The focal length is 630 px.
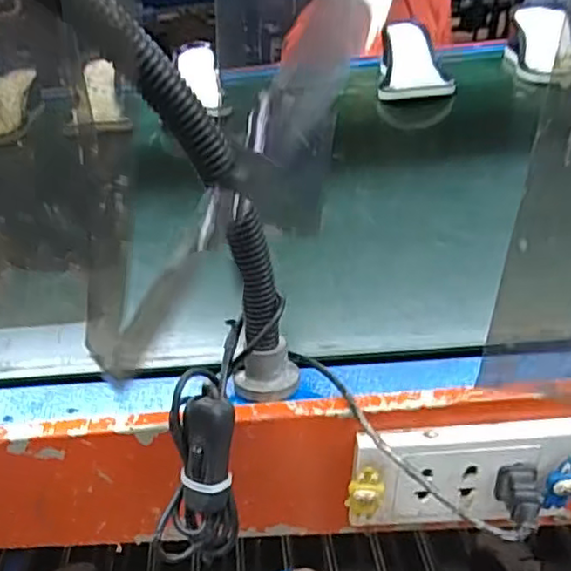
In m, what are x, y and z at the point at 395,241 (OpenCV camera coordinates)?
(0.079, -0.025, 0.528)

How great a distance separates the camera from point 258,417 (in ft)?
1.085

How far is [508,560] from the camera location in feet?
2.610

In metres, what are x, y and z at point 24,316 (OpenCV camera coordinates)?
(-0.134, 0.017, 0.309)

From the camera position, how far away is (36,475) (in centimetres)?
33.6

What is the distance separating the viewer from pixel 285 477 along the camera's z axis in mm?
480

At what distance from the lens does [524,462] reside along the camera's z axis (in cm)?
35.2

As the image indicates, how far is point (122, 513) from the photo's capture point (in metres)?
0.356

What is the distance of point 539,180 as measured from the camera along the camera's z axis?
0.929ft

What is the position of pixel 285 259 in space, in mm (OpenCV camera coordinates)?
(-5, -13, 506)

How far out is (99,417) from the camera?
329 millimetres

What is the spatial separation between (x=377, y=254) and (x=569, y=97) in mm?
247

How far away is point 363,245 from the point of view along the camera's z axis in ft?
1.727
